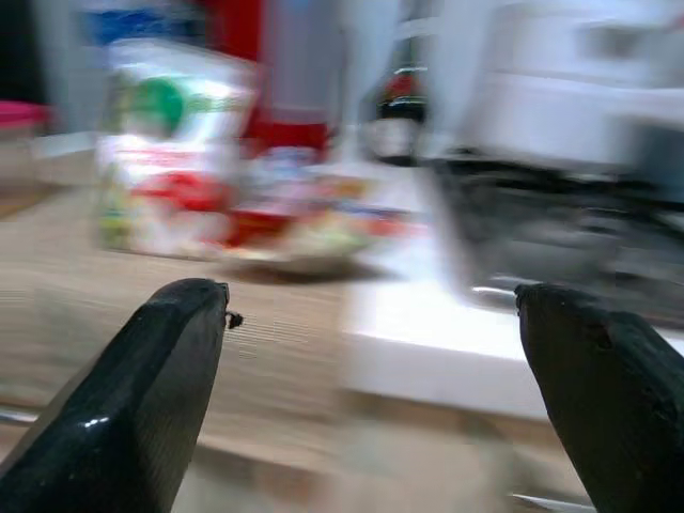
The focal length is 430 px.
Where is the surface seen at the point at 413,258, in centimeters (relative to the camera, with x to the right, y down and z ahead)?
(5.5, 0.5, 33.0)

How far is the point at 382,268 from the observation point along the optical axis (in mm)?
306

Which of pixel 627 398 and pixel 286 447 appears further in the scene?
pixel 286 447

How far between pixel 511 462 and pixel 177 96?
29.8 centimetres

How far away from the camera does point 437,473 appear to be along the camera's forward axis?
27.3 centimetres

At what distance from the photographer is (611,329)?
71mm

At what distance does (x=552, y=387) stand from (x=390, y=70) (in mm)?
602

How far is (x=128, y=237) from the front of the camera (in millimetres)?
269

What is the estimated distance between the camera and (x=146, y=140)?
263 mm

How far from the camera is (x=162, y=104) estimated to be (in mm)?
261

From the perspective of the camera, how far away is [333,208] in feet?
0.867

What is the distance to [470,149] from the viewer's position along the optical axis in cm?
53.6

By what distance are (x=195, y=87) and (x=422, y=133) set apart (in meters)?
0.442

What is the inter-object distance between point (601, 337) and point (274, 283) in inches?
8.08

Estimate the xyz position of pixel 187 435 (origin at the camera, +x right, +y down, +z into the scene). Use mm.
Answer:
(-27, 32, 76)

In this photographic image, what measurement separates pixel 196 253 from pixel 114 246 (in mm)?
55

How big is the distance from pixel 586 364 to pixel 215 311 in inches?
2.75

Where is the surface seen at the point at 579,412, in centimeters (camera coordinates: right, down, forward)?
(4.3, 2.9, 7.8)

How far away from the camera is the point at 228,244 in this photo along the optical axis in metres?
0.246

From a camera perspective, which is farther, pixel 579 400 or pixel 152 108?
pixel 152 108

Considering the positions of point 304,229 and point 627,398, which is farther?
point 304,229
